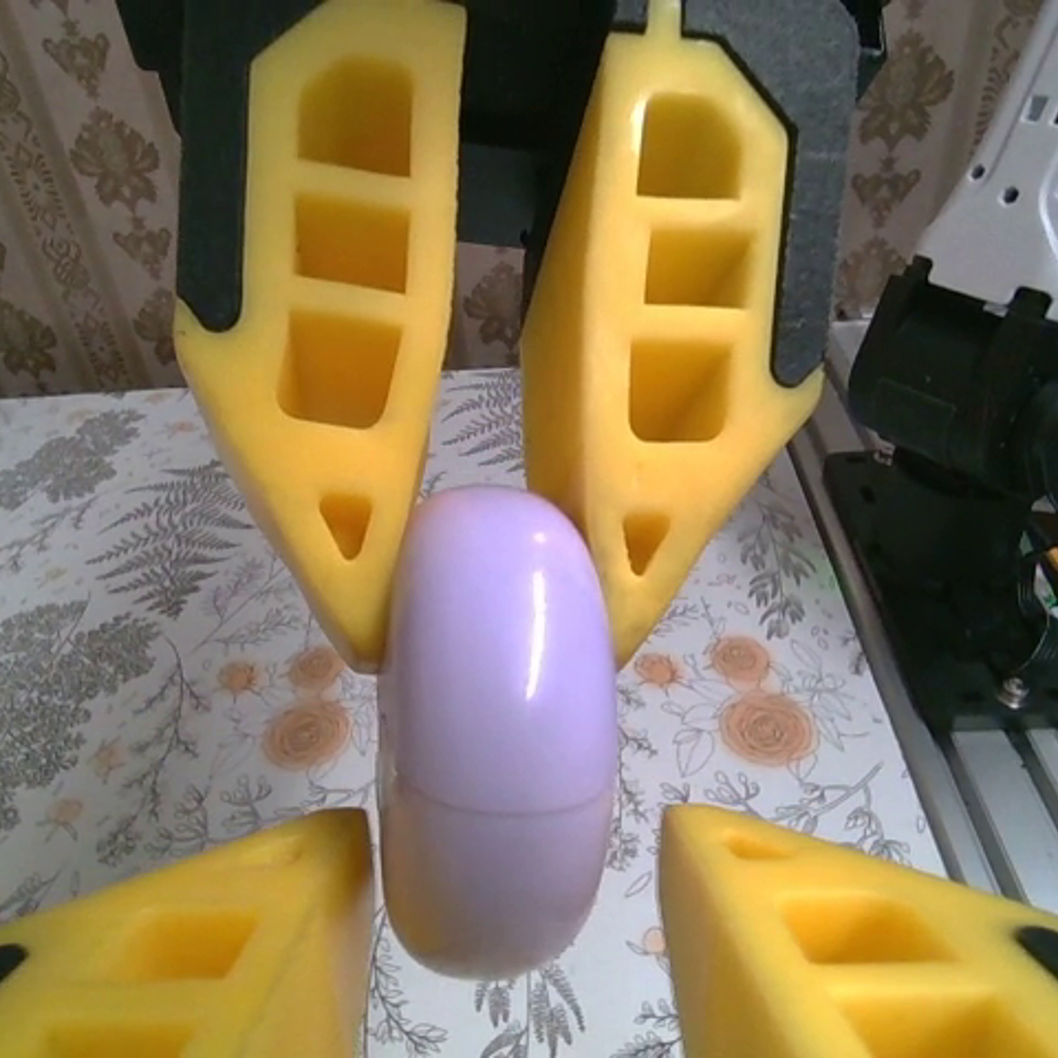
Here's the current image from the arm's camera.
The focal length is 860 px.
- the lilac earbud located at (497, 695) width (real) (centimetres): 2.0
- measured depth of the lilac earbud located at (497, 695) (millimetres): 68
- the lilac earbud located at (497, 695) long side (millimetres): 44
